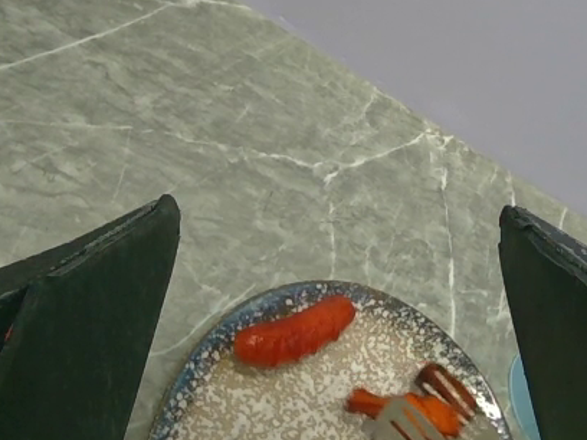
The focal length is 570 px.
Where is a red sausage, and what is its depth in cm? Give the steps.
Position in the image: (276, 342)
Endpoints: (289, 316), (304, 355)
Apparent size = sqrt((304 - 289)**2 + (355 - 316)**2) = 42 px
Real size ~ 2.7 cm
Distance = focal length * real size / apparent size = 570 * 2.7 / 42 = 36.6 cm
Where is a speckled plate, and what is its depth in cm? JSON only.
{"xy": [238, 426], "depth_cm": 33.6}
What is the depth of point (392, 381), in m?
0.411
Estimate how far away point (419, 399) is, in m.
0.392
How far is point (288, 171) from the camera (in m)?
0.484
